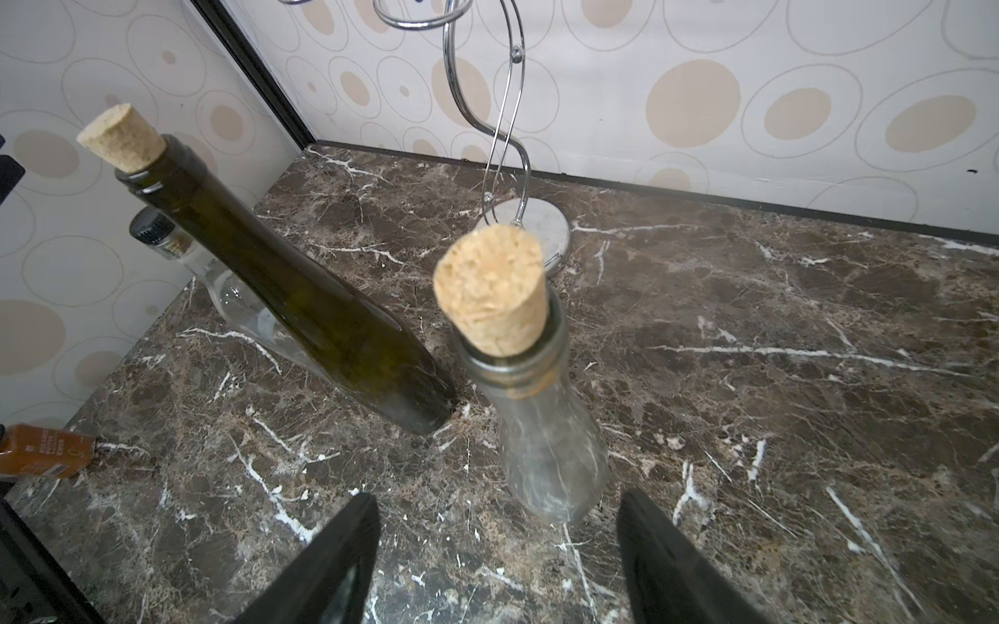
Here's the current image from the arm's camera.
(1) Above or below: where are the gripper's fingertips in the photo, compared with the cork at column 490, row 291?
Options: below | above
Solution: below
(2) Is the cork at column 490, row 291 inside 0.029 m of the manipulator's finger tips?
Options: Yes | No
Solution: No
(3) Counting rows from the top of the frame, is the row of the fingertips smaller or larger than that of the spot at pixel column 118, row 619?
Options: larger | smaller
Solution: smaller
